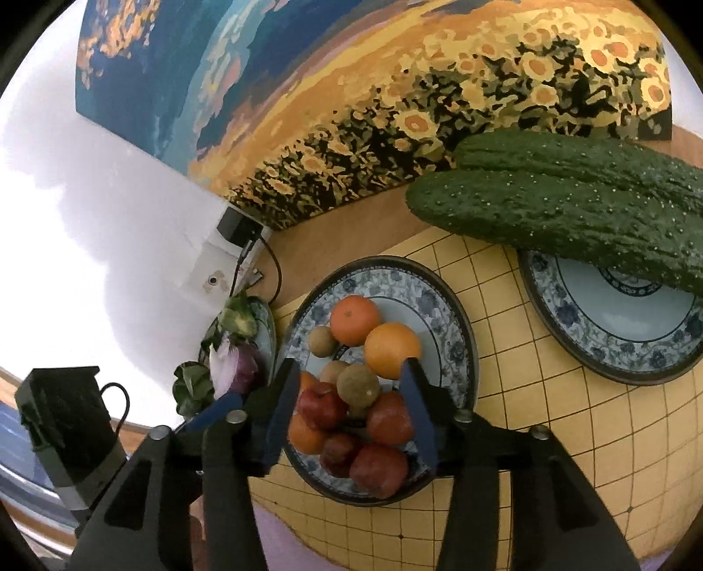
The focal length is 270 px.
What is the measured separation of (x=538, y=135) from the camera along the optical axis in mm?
99

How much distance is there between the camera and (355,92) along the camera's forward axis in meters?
0.155

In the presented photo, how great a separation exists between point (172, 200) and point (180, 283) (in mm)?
130

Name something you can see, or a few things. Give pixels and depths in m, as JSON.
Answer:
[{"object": "blue-patterned fruit plate", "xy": [453, 316], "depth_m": 0.144}, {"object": "brown kiwi", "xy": [358, 384], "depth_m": 0.141}]

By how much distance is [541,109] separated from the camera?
11.6 centimetres

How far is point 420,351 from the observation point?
15.1 centimetres

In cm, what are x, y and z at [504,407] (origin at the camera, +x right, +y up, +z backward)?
(8.2, -6.1, -12.0)

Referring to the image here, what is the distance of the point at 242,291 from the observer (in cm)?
32.0

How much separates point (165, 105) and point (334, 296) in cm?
26.2

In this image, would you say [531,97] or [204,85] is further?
[204,85]

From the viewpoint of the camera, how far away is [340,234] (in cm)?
28.4

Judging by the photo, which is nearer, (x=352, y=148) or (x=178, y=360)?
(x=352, y=148)

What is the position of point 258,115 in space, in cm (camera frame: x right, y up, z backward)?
(-8.3, 15.7, -18.8)

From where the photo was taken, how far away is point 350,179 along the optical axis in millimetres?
252

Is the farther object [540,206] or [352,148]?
[352,148]

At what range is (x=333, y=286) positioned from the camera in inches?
8.91

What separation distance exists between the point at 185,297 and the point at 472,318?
0.404 metres

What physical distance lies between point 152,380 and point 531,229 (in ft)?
1.836
